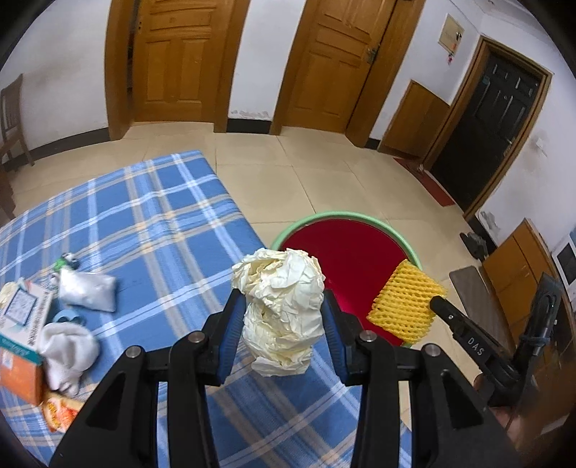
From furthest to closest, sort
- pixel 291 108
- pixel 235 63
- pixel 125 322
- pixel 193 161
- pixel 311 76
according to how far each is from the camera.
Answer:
pixel 291 108 > pixel 311 76 > pixel 235 63 > pixel 193 161 > pixel 125 322

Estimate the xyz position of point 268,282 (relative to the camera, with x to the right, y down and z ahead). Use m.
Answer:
(-0.008, 0.021, 0.106)

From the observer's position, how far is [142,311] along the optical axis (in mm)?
165

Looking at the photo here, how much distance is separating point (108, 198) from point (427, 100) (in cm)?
255.8

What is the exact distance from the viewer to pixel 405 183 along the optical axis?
5.821 ft

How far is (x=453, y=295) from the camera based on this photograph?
1021 mm

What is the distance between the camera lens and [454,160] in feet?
6.224

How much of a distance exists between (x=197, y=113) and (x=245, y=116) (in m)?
0.450

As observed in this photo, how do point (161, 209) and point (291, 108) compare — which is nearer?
point (161, 209)

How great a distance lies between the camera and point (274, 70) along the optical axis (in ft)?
4.113

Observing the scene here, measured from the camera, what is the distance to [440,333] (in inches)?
32.99

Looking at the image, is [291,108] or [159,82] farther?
[291,108]

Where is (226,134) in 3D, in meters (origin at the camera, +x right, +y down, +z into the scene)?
(-0.453, -0.798, 1.539)

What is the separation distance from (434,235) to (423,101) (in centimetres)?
141.9

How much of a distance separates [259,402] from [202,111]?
197.1 centimetres

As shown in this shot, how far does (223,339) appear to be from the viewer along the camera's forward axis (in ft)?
0.248

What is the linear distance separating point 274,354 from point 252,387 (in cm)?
8.3

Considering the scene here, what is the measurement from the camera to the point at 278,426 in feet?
0.428

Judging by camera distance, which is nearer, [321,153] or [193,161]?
[193,161]

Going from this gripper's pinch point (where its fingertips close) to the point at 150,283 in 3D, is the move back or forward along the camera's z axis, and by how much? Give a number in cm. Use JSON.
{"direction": "forward", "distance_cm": 5.4}

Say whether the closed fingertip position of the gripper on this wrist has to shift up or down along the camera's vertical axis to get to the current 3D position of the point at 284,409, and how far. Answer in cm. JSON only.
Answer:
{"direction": "down", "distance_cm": 10.6}

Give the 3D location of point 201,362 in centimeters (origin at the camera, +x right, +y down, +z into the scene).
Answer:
(-2.9, 4.3, 6.4)

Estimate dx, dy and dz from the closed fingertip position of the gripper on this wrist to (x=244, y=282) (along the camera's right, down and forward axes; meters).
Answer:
(-0.022, -0.011, -0.016)

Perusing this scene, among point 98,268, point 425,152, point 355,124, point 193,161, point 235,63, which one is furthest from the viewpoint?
point 425,152

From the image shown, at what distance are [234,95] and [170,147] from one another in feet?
1.945

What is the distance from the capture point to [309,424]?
0.135m

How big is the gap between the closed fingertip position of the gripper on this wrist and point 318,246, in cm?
26.9
